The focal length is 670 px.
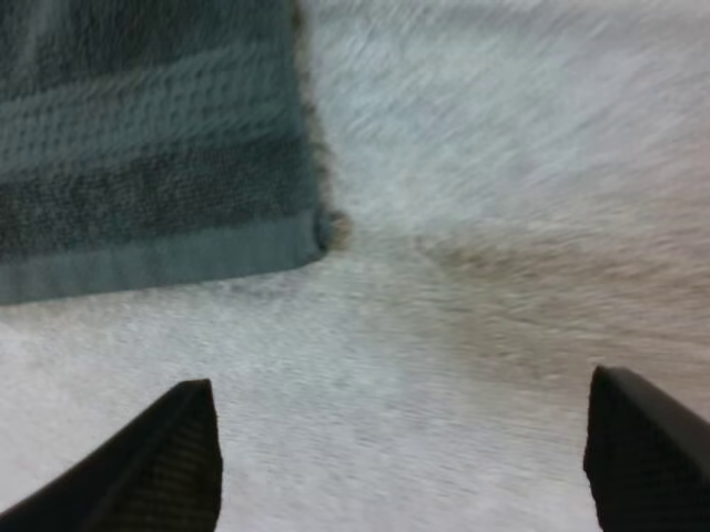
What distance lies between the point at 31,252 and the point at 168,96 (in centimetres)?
8.3

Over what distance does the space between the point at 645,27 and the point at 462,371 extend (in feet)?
0.371

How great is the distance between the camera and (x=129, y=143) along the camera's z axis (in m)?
0.239

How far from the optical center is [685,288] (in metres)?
0.192

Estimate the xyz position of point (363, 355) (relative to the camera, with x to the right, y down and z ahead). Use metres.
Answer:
(0.000, 0.026, 0.224)

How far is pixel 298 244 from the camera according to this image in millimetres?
224

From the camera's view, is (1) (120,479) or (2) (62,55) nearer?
(1) (120,479)

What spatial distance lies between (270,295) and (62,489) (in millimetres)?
156

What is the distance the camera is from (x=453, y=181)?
0.209 metres

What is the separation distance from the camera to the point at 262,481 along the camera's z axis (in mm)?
242

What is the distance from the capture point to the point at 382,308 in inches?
8.67

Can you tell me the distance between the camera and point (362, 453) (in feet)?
0.748

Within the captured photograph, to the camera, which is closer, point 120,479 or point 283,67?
point 120,479

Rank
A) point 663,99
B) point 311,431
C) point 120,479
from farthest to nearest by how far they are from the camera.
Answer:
point 311,431 > point 663,99 > point 120,479

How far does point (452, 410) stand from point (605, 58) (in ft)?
0.377

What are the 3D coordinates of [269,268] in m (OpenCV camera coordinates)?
(-0.032, -0.003, 0.230)

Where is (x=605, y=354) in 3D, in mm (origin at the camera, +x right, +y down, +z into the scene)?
(71, 23, 200)

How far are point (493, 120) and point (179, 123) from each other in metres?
0.106

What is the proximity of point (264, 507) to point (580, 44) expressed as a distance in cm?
18.4

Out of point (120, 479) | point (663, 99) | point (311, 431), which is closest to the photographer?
point (120, 479)

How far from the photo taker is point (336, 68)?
0.711 ft

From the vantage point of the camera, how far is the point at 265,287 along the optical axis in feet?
0.762
